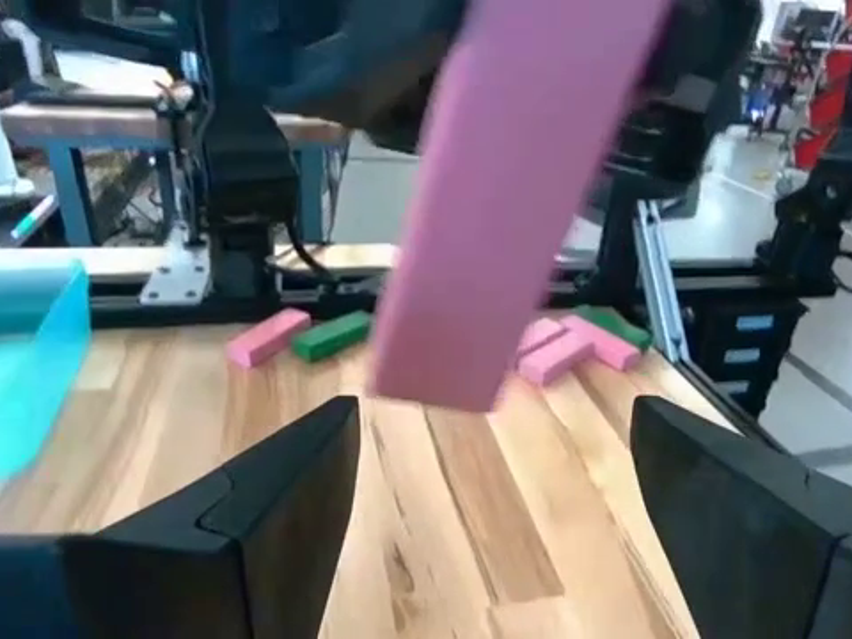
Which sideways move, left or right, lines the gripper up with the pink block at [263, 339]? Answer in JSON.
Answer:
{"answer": "left"}
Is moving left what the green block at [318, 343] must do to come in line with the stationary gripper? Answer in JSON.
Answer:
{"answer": false}
